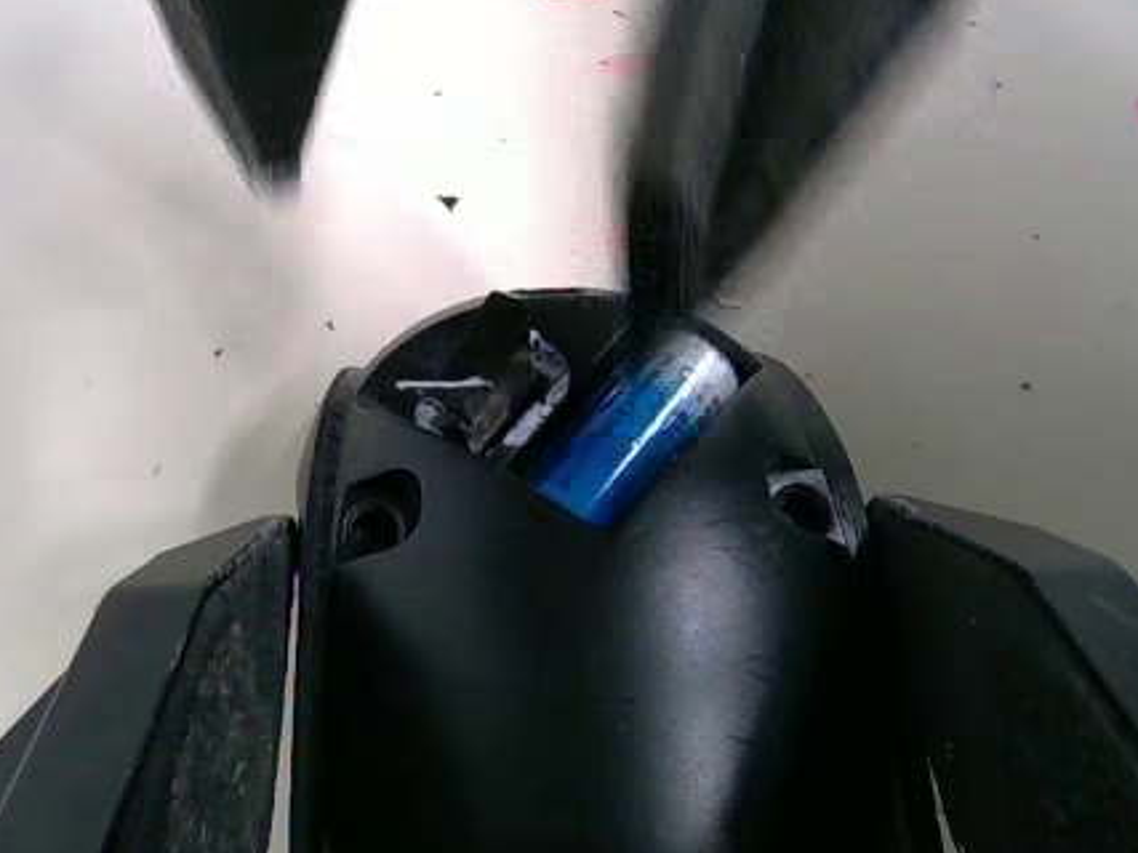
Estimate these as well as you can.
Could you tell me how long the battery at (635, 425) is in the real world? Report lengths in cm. Around 2.1 cm long.
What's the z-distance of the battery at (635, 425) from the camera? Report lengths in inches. I'd estimate 3.9 in.
